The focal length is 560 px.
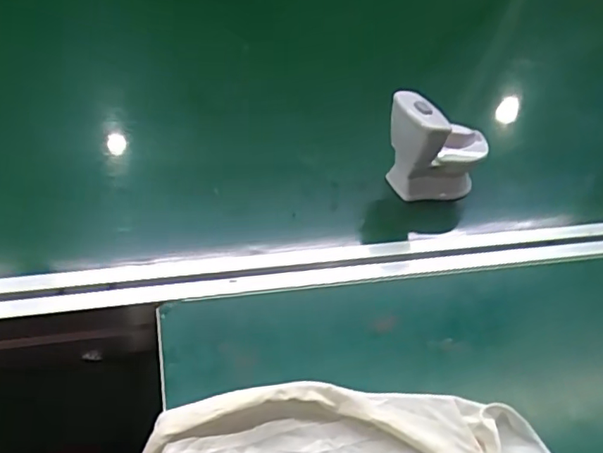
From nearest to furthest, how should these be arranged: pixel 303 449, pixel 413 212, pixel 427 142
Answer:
pixel 303 449
pixel 427 142
pixel 413 212

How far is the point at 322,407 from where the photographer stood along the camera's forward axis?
0.367m

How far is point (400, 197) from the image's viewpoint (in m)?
0.565

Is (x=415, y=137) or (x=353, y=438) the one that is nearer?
(x=353, y=438)

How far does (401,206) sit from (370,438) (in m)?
0.256

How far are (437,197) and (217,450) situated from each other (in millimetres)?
326

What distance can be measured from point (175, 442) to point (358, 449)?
116 mm

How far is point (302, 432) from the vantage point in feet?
1.187

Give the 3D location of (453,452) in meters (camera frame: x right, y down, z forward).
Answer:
(0.097, 0.145, 0.362)

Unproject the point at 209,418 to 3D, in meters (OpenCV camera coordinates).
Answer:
(-0.058, 0.122, 0.359)

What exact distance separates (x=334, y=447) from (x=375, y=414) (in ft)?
0.110

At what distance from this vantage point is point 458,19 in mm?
1144

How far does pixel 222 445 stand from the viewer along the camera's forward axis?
0.351 m

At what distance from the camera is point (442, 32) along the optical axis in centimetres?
115.4

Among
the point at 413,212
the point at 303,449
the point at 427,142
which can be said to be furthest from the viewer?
the point at 413,212

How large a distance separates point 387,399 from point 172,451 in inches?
5.66

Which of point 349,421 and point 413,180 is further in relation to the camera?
point 413,180

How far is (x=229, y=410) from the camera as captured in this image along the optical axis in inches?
14.23

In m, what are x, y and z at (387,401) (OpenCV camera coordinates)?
(0.058, 0.118, 0.383)

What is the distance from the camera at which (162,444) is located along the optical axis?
355mm

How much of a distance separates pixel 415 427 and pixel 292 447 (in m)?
0.082

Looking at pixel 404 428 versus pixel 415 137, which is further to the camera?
pixel 415 137

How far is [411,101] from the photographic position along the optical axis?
0.517m
